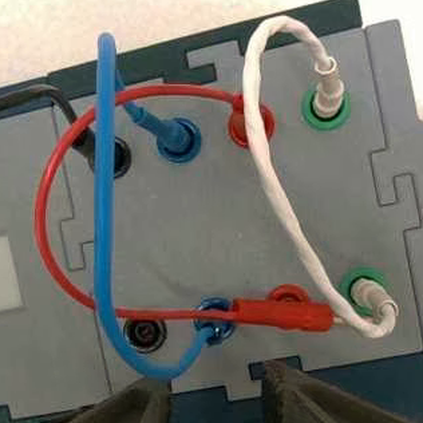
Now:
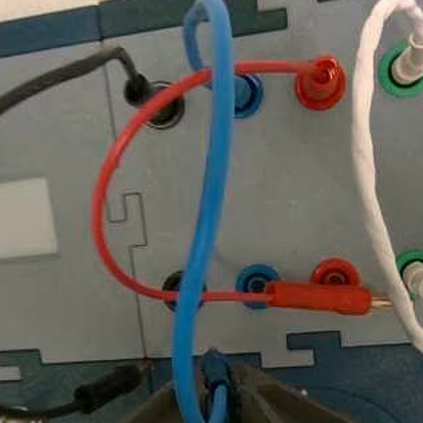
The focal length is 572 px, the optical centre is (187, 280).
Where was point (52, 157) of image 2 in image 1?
[12, 215]
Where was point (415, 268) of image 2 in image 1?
[361, 283]
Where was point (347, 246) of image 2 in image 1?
[295, 272]
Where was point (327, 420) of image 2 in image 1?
on the gripper
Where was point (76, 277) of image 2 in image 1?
[40, 328]
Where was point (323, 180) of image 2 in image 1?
[264, 211]
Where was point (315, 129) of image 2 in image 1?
[251, 166]
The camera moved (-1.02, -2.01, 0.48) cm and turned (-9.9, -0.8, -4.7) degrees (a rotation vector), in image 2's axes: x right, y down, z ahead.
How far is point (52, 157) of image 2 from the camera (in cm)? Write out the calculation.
In image 1: (12, 215)
Lens distortion: small
Without the rotation = (12, 215) rotated by (9.9, 0.8, 4.7) degrees = (25, 98)
Disparity in y = 98 - 157 = -59 px
Pixels from centre = 98 - 280 = -182 px
Depth = (focal length × move down - pixels from centre × move ahead) / disparity = (572 × (-2.01) - (-182) × 0.48) / (-59) = (-1149.72 - (-87.36)) / (-59) = -1062.36 / (-59) = 18.0 cm
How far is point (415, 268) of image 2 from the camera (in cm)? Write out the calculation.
In image 1: (361, 283)
Lens distortion: small
Without the rotation = (361, 283) rotated by (9.9, 0.8, 4.7) degrees = (375, 198)
Disparity in y = 198 - 268 = -70 px
Pixels from centre = 198 - 280 = -82 px
Depth = (focal length × move down - pixels from centre × move ahead) / disparity = (572 × (-2.01) - (-82) × 0.48) / (-70) = (-1149.72 - (-39.36)) / (-70) = -1110.36 / (-70) = 15.9 cm
